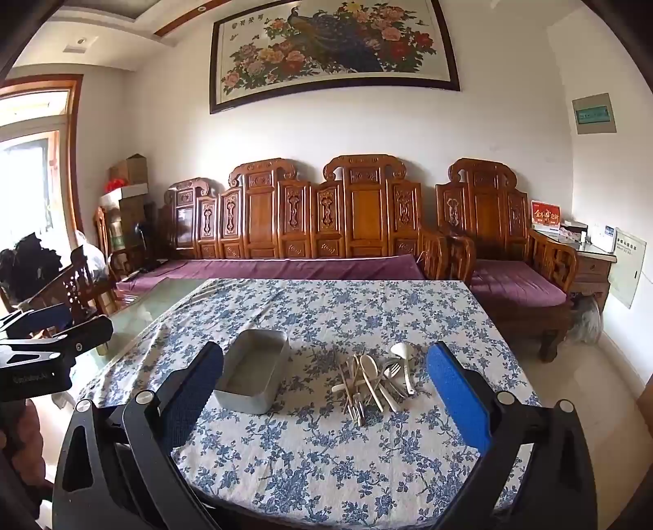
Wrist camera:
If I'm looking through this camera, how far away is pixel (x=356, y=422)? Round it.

15 inches

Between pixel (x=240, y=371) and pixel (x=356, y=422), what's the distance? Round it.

11 inches

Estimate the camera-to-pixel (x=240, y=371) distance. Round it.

20 inches

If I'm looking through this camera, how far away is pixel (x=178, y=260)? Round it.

70 inches

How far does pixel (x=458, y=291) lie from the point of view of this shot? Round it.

31 inches

